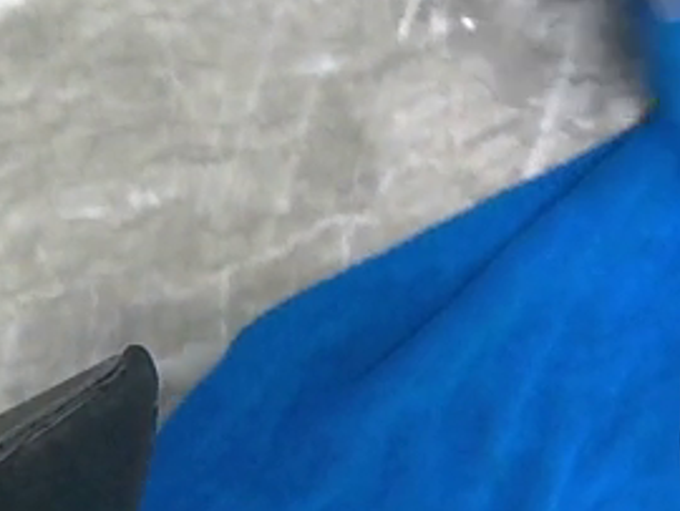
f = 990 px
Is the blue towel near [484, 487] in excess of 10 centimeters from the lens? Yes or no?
yes
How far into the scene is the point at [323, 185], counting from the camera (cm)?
Approximately 26.3 centimeters.
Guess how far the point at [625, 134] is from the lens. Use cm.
Close to 30.4 centimeters.
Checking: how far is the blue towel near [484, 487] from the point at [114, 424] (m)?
0.163 meters
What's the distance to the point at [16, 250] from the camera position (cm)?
It's 23.2 centimeters away.
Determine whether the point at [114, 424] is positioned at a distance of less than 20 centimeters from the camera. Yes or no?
yes
